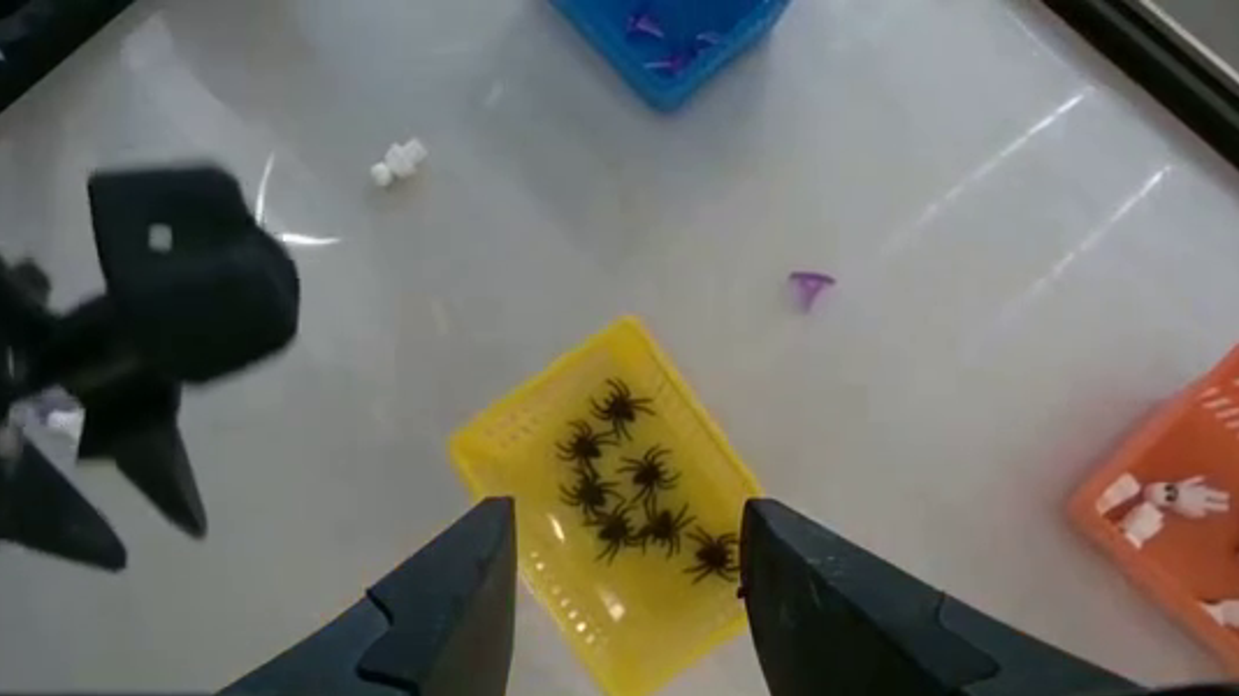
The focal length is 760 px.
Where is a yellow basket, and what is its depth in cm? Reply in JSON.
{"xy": [616, 497], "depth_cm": 40.7}
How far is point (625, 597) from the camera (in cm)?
39.7
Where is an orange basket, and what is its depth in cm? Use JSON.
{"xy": [1230, 395], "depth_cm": 36.4}
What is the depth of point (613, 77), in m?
0.449
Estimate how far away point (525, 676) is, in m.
0.401
